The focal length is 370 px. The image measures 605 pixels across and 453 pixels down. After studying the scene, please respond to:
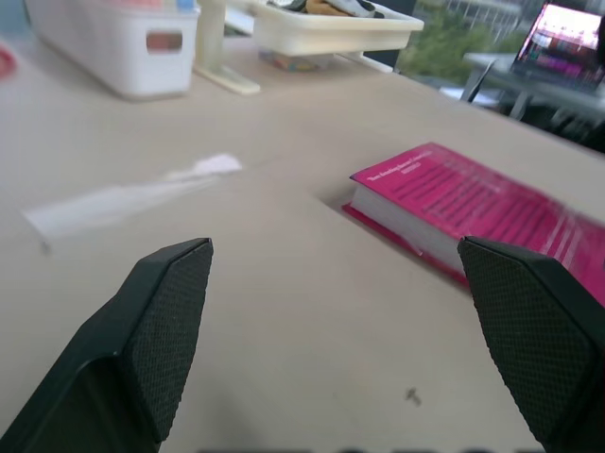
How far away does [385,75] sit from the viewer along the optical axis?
692 millimetres

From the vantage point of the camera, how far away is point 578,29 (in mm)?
1058

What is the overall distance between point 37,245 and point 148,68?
0.766ft

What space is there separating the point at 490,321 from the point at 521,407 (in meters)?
0.02

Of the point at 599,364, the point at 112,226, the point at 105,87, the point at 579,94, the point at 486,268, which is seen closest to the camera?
the point at 599,364

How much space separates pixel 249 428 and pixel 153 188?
177 millimetres

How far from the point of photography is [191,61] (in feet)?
1.26

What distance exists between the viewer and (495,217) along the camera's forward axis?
0.945 feet

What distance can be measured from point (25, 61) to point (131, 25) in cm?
14.5

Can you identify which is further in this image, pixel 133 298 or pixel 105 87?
pixel 105 87

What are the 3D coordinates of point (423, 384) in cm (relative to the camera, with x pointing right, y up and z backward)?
(5.8, -7.5, -17.6)

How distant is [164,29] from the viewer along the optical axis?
13.55 inches

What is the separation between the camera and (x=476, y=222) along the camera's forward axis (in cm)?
27.4

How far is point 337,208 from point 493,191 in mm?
148

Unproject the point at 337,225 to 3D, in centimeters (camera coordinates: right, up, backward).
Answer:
(2.5, 0.2, -27.1)

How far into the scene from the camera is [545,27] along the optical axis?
1089 millimetres

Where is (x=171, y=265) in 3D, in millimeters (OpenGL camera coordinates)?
(-27, -8, -77)

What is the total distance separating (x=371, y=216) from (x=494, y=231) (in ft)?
0.29

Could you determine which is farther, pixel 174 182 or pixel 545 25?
pixel 545 25

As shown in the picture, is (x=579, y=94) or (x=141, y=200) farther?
(x=579, y=94)

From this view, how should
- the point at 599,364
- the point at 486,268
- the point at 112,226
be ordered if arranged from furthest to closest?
the point at 112,226
the point at 486,268
the point at 599,364

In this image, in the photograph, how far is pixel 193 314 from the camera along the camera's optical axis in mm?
86

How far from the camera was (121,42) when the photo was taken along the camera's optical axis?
1.112ft
